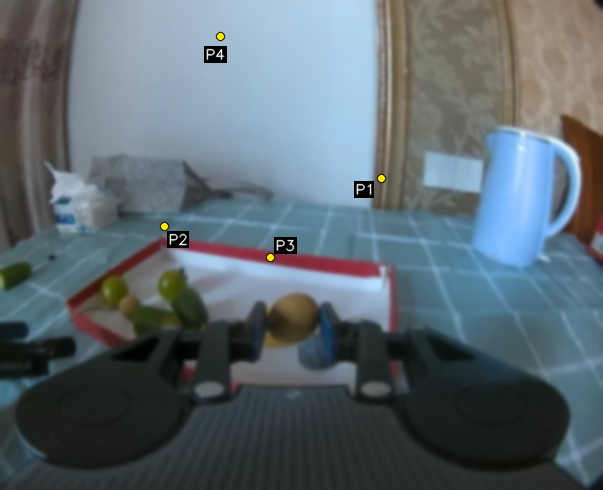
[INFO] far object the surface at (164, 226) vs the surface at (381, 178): surface at (381, 178)
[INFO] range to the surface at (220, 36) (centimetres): 67.3
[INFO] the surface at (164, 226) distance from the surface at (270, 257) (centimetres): 29.1
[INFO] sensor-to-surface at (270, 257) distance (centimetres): 35.1
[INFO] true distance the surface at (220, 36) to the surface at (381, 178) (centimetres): 65.0
